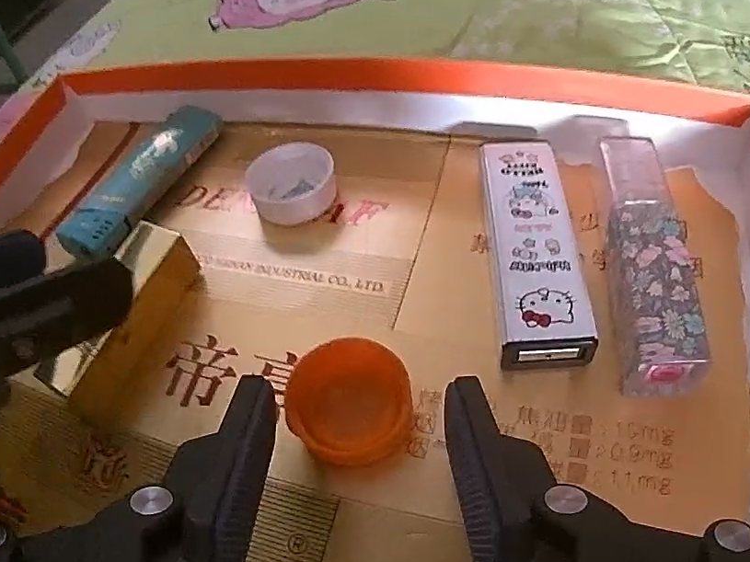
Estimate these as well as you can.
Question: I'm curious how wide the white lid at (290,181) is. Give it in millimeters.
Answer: 29

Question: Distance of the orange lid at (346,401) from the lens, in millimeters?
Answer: 138

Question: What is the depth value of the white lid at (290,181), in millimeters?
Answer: 191

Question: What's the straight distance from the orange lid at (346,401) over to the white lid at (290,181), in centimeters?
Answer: 8.3

